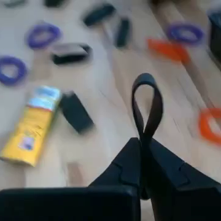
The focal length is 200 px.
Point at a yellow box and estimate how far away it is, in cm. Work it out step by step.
Pixel: (30, 133)
Opposite edges: (16, 161), (56, 88)
Size in pixels = √((56 - 16)² + (161 - 88)²) = 83 px
True size ≈ 9.5 cm
Distance = focal length × true size / size in pixels = 200 × 9.5 / 83 = 22.9 cm
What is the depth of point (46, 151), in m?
0.221
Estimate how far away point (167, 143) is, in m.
0.223
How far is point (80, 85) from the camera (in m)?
0.268
